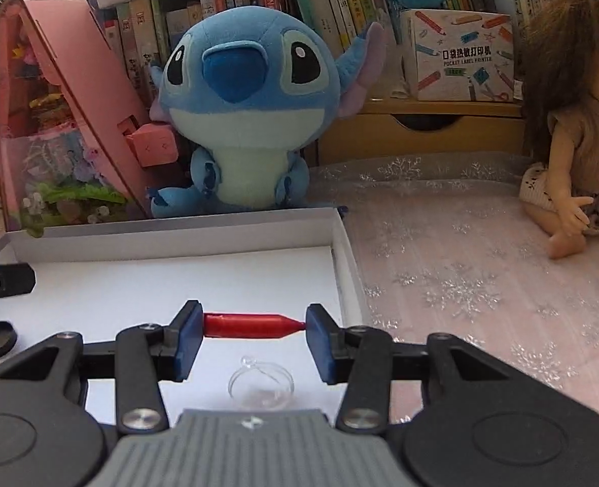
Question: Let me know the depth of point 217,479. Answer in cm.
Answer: About 4.4 cm.

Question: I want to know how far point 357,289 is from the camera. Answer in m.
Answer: That's 0.201 m.

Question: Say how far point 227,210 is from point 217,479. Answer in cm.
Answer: Roughly 25.7 cm.

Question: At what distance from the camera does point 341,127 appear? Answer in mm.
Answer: Maybe 360 mm.

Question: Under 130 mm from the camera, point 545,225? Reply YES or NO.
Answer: NO

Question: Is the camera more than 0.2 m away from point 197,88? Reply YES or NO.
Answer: YES

